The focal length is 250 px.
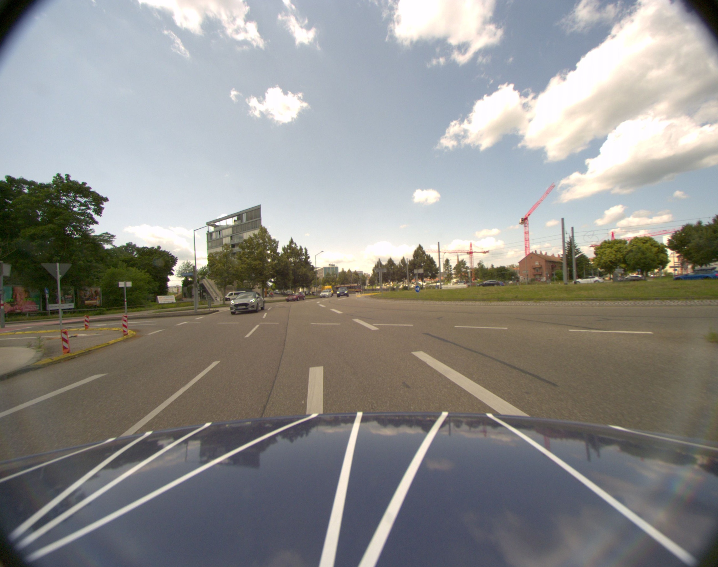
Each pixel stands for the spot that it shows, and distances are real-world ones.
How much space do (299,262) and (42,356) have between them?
44344 mm

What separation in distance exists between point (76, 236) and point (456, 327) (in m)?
38.8

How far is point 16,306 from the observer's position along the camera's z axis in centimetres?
2415

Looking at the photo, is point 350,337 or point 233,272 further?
point 233,272

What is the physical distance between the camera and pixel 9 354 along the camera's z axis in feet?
27.7

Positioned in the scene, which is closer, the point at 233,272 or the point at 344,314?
the point at 344,314

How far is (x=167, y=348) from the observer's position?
8.00 m

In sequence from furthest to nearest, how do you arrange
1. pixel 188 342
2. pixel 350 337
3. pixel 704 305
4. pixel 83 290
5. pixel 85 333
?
pixel 83 290
pixel 85 333
pixel 704 305
pixel 188 342
pixel 350 337

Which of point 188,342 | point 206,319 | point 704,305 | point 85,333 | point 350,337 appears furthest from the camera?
point 206,319

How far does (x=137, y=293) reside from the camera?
38991mm

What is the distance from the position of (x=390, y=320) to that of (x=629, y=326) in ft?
24.7

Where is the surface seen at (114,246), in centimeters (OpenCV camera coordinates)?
(-5055, -809, 5182)

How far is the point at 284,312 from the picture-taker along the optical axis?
17.4m

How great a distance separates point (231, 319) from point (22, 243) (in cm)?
2724

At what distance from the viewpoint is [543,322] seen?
8528mm

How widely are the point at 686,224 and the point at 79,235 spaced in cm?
10205

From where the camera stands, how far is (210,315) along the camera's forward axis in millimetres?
19511

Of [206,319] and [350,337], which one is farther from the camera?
[206,319]

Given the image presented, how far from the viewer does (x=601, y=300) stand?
1234 cm

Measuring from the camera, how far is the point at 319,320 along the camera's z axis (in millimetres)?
12590

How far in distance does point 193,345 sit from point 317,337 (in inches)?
160

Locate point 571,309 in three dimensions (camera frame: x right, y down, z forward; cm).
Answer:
(922, 103, 1100)

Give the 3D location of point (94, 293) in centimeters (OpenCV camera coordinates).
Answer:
(-3576, 102, 3388)
